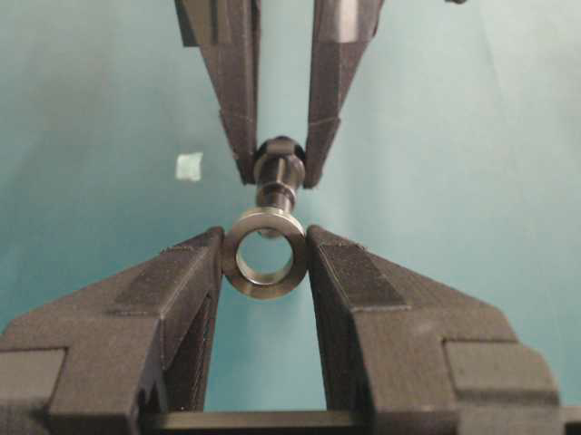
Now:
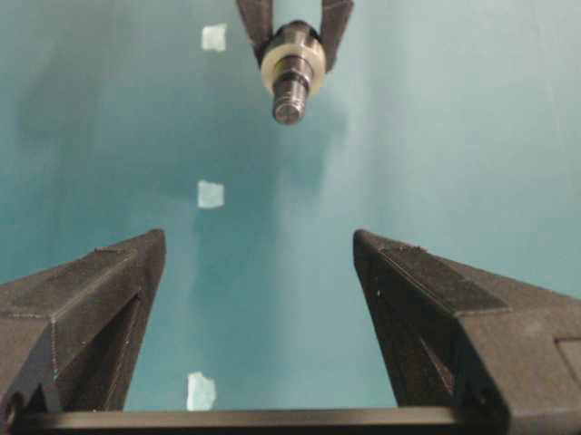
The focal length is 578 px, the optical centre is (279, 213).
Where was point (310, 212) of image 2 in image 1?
[288, 326]
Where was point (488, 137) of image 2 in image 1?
[472, 248]
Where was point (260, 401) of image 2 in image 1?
out of view
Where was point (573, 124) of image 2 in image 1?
[557, 237]
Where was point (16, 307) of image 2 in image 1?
on the gripper
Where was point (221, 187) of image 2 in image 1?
hidden
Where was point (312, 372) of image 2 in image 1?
out of view
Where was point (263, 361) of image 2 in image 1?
out of view
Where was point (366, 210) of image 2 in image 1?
hidden
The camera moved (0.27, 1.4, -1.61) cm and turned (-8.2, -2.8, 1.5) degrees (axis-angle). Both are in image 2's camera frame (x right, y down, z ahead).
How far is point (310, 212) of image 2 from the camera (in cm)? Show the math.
Same point in image 1: (288, 326)
Lens distortion: small
Corrected for the turn = (288, 326) rotated by (8.2, 2.8, -1.5) degrees = (318, 241)
Parallax in y = 241 - 212 = 29 px
Pixels from centre = 241 - 213 = 28 px
Depth = (focal length * move down - pixels from centre * move ahead) / parallax = (578 * 1.4 - 28 * (-1.61)) / 29 = (809.2 - (-45.08)) / 29 = 854.28 / 29 = 29.5 cm
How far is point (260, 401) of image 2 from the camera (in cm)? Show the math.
Same point in image 1: out of view, so can't triangulate
Depth ~ 25.8 cm
